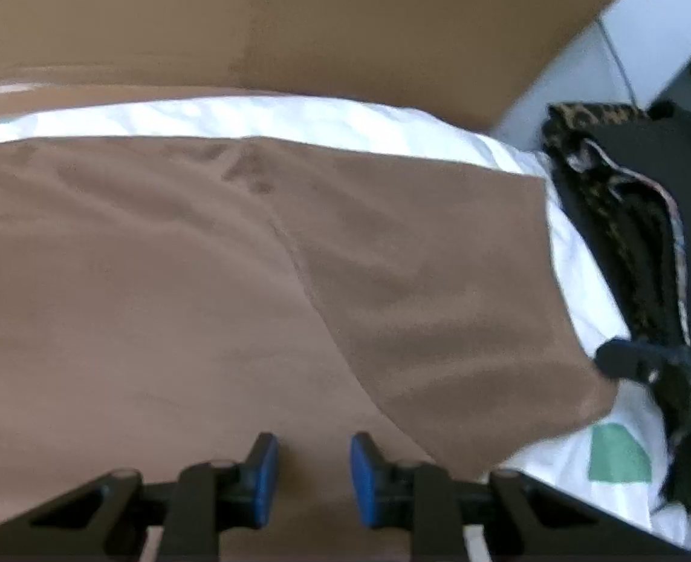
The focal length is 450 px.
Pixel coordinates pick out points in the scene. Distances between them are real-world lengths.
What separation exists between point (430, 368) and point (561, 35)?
0.928ft

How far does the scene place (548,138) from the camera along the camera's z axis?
365 millimetres

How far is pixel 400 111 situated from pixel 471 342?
0.188m

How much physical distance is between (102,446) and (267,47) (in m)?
0.283

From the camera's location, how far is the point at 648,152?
28.5 cm

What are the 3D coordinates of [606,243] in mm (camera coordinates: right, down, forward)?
(202, -34, 302)

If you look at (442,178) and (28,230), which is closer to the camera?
(28,230)

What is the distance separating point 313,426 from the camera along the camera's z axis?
160mm

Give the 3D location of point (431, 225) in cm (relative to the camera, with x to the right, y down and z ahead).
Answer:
(4.8, -3.2, 24.6)

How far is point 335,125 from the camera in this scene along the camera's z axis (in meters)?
0.280

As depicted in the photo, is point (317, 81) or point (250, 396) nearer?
point (250, 396)

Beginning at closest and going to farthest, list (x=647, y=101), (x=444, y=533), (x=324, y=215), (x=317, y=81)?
(x=444, y=533), (x=324, y=215), (x=317, y=81), (x=647, y=101)

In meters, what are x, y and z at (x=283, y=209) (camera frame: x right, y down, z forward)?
(-0.030, -0.036, 0.219)

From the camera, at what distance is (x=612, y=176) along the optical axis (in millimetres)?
272

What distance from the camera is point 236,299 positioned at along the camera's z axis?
182 millimetres

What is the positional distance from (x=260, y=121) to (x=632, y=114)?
1.195ft

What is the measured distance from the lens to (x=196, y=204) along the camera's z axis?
20.3 cm

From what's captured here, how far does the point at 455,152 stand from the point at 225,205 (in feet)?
0.571

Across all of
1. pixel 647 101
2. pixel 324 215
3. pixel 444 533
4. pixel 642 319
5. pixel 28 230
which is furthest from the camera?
pixel 647 101

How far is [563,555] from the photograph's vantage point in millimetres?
57

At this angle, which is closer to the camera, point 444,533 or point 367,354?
point 444,533

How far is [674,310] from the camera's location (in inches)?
8.84

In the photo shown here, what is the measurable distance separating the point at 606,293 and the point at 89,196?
1.104 feet
